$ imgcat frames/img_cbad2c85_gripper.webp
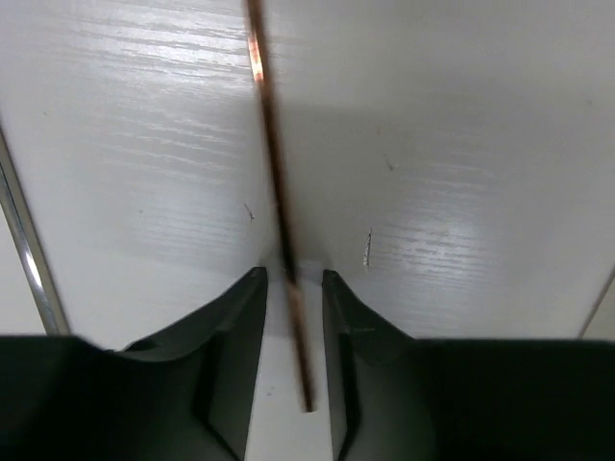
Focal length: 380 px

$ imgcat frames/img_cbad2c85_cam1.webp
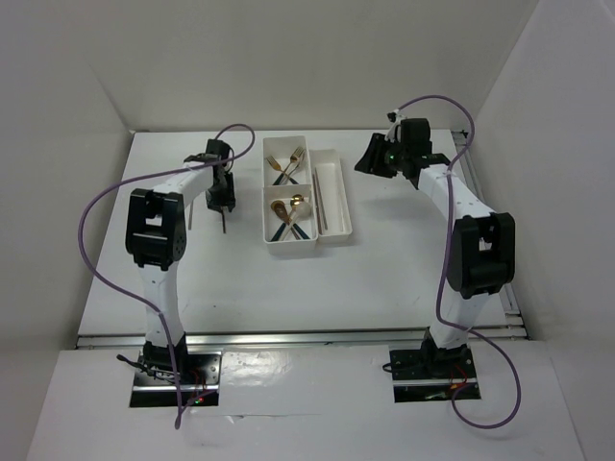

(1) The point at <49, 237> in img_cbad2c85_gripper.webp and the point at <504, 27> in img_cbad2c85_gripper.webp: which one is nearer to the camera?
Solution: the point at <504, 27> in img_cbad2c85_gripper.webp
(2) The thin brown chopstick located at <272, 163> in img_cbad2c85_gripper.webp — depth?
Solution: roughly 13 centimeters
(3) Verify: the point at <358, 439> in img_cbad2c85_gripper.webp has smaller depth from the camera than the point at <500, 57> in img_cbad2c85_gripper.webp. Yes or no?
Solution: yes
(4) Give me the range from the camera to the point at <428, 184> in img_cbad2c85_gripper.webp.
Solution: roughly 13 centimeters
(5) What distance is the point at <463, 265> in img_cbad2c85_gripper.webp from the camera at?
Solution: roughly 15 centimeters
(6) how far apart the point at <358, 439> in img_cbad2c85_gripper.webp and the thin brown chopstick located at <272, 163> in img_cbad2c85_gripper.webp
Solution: roughly 9 centimeters
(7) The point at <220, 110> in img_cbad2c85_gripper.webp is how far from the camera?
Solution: roughly 12 centimeters
